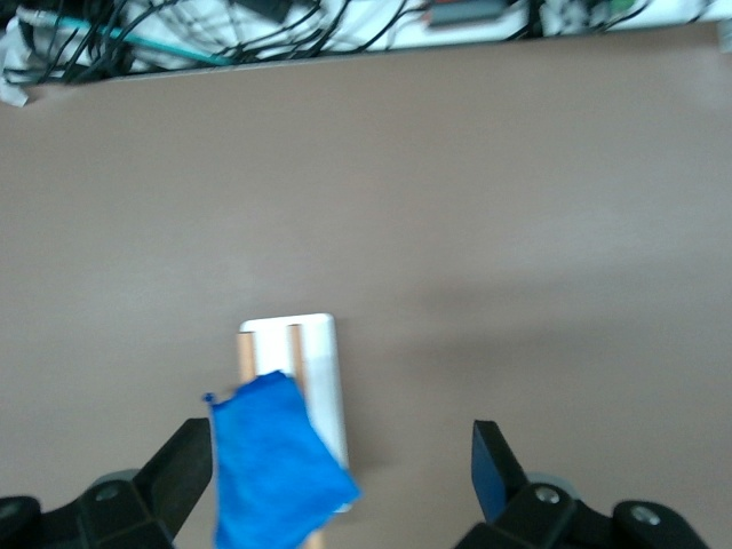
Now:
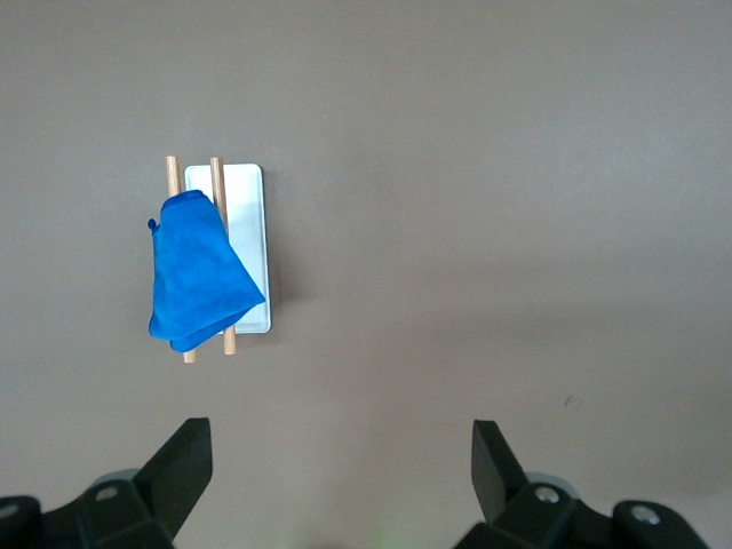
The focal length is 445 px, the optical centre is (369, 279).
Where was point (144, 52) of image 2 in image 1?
[195, 196]
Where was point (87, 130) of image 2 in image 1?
[129, 285]
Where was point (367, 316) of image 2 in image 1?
[462, 479]
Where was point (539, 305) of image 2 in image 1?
[662, 451]
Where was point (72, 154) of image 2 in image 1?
[112, 313]
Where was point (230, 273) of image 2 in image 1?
[319, 469]
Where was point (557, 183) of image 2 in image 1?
[666, 308]
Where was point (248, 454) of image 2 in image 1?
out of view
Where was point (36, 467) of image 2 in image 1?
out of view
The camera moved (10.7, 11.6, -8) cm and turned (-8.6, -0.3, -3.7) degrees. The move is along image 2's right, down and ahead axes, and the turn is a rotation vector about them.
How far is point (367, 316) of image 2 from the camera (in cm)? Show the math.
Same point in image 1: (462, 479)
Lens distortion: small
Corrected for the turn = (462, 479) rotated by (8.6, 0.3, 3.7) degrees = (449, 409)
Parallax in y = 409 - 316 = 93 px
Pixels from centre = 409 - 279 = 130 px
Depth = (focal length · move down - pixels from centre · move ahead) / parallax = (445 · 11.6 - 130 · (-8)) / 93 = (5162 - (-1040)) / 93 = 6202 / 93 = 66.7 cm
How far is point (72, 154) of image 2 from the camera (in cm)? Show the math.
Same point in image 1: (112, 313)
Lens distortion: small
Corrected for the turn = (112, 313) rotated by (8.6, 0.3, 3.7) degrees = (115, 230)
Parallax in y = 230 - 154 = 76 px
Pixels from centre = 230 - 279 = -49 px
Depth = (focal length · move down - pixels from centre · move ahead) / parallax = (445 · 11.6 - (-49) · (-8)) / 76 = (5162 - 392) / 76 = 4770 / 76 = 62.8 cm
